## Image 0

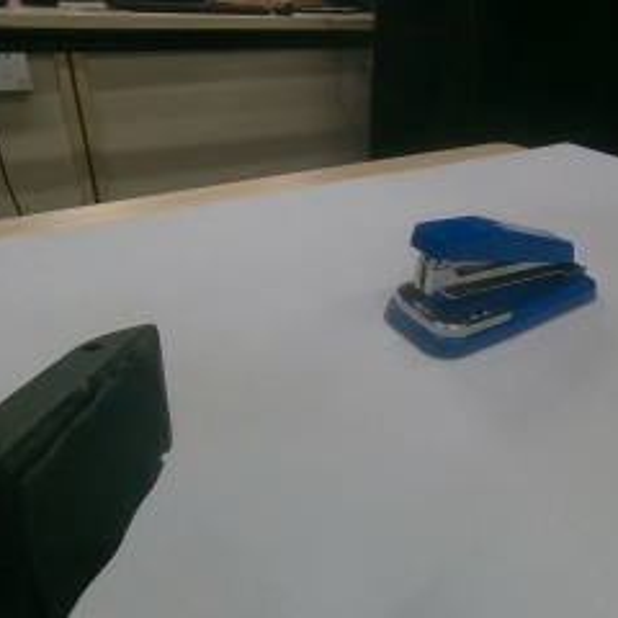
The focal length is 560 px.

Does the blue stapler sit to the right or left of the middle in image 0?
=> Right
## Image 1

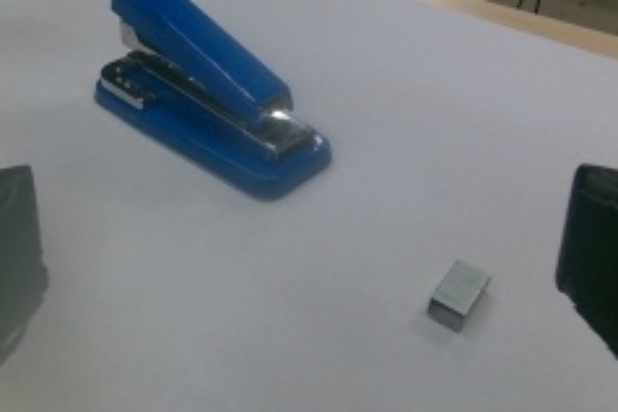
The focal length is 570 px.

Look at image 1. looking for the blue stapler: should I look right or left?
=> Left
